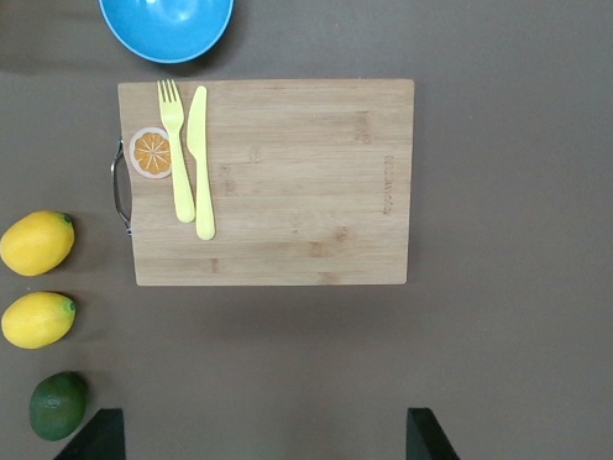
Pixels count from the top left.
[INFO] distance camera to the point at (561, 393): 632 mm
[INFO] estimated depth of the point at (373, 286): 595 mm
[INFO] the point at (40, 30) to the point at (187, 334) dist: 390 mm
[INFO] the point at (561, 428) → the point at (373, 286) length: 332 mm
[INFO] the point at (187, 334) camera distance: 604 mm
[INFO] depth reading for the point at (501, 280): 597 mm
